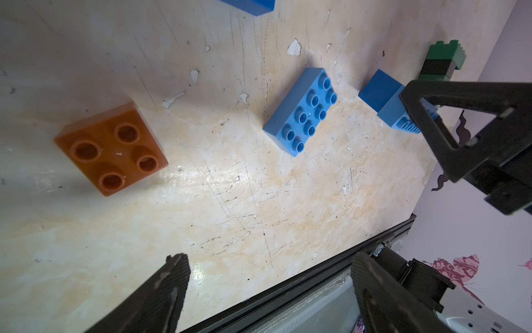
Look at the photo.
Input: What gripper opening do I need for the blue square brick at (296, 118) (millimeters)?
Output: 36 millimeters
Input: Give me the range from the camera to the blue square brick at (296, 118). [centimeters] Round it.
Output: 14 centimeters
